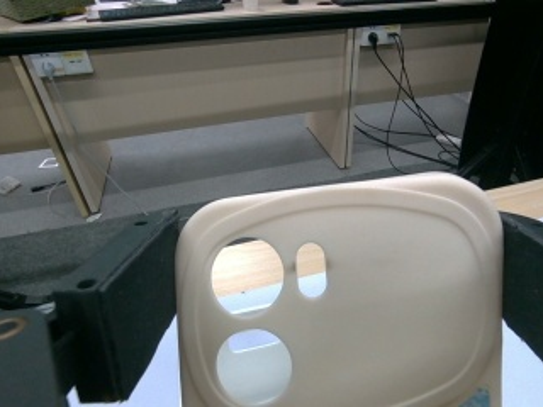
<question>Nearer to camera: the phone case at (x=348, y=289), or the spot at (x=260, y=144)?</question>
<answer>phone case at (x=348, y=289)</answer>
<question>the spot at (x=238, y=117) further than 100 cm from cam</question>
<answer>Yes</answer>
